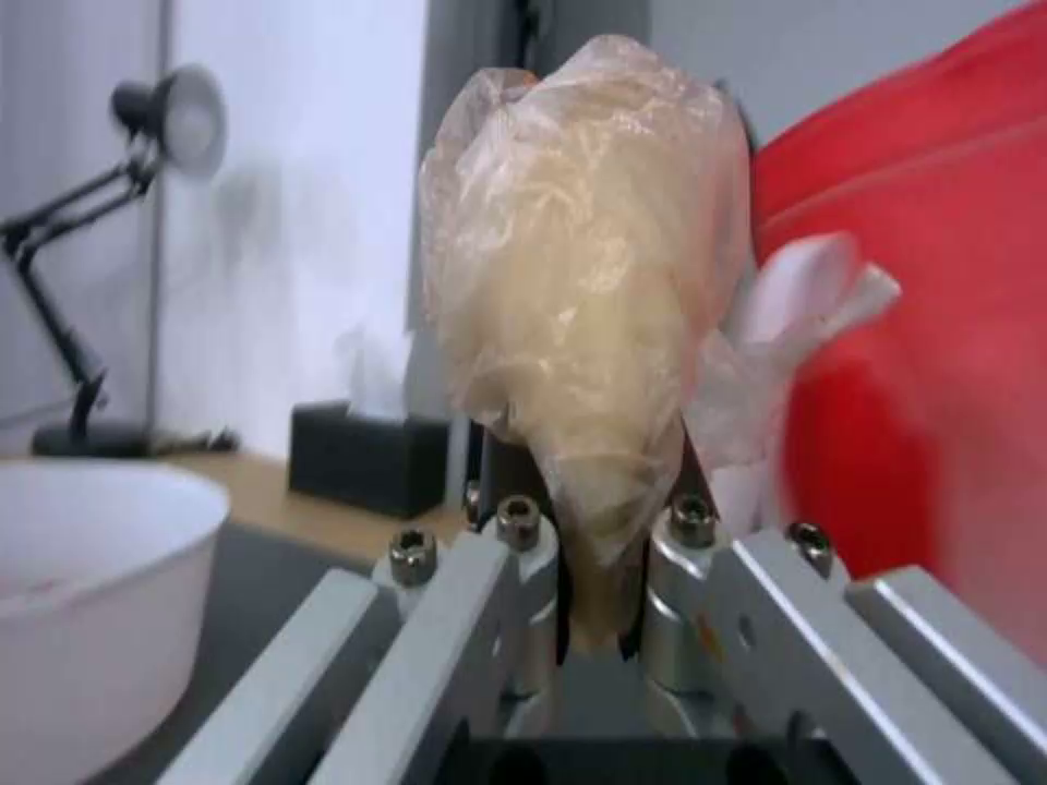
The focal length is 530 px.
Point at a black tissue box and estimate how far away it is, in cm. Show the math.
Location: (372, 465)
Edges: (290, 442), (444, 475)
Size in pixels = √((444 - 290)² + (475 - 442)²) = 157 px
Actual size ≈ 22.2 cm
Distance from the camera = focal length · actual size / size in pixels = 530 · 22.2 / 157 = 74.9 cm
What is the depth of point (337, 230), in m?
0.876
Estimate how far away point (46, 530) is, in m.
0.396
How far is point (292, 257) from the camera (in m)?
0.906
